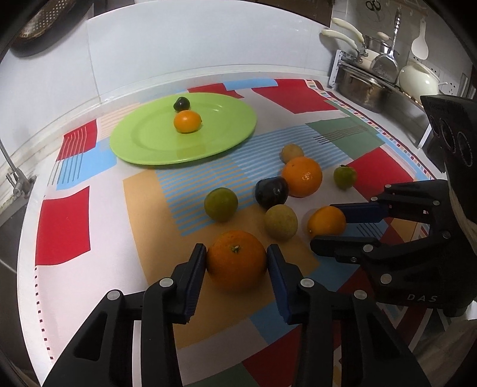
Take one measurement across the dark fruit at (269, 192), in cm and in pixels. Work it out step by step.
Real span ≈ 3.1 cm
Opposite edges: (255, 198), (288, 186)
Span in the image = √((288 - 255)² + (198 - 186)²) = 35 px
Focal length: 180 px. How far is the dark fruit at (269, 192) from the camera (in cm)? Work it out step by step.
Distance from the camera = focal length × real span / span in the image = 180 × 3.1 / 35 = 15.9 cm
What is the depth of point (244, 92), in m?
0.36
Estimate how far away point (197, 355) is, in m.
0.09
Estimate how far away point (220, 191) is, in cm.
14.5
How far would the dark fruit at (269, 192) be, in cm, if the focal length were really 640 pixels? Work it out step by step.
Distance from the camera = focal length × real span / span in the image = 640 × 3.1 / 35 = 56.7 cm
